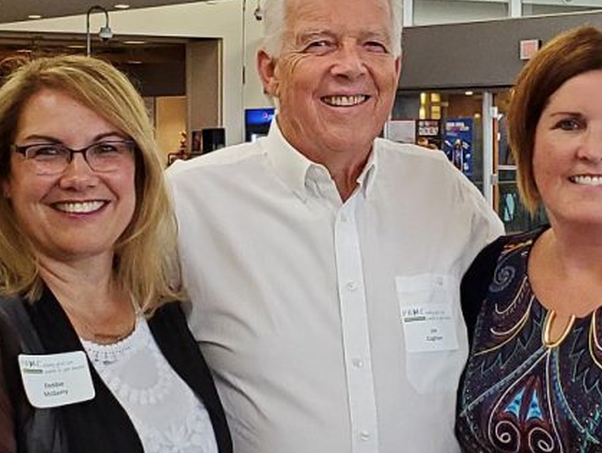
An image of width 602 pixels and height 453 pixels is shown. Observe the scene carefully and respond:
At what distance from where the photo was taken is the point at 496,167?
18879mm

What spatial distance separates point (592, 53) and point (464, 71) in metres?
16.2

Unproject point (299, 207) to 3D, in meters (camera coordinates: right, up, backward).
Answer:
(0.00, 0.03, -2.68)

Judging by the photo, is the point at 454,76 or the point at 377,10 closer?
the point at 377,10

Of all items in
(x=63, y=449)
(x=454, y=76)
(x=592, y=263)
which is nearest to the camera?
(x=63, y=449)

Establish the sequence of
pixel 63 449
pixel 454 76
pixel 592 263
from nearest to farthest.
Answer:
1. pixel 63 449
2. pixel 592 263
3. pixel 454 76

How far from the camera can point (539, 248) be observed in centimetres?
260

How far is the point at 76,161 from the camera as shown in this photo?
2.23 m

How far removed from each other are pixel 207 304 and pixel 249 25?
1907 centimetres

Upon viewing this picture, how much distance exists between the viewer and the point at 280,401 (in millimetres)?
2557

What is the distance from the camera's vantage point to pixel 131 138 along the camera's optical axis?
228 centimetres

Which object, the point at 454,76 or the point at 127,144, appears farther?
the point at 454,76

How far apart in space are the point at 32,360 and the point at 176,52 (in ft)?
74.3

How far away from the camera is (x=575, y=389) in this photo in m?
2.35

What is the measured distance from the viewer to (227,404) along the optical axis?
2586 mm

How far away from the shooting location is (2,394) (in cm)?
205

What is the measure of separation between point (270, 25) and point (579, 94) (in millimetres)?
617

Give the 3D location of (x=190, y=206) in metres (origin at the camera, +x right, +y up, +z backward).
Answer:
(-0.20, 0.04, -2.71)

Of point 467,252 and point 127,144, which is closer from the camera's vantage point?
point 127,144

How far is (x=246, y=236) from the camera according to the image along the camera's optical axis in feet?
8.73

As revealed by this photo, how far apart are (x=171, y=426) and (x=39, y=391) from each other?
0.25 meters

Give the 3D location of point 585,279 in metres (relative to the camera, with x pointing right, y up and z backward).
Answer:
(0.47, -0.09, -2.45)

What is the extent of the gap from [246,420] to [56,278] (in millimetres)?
482
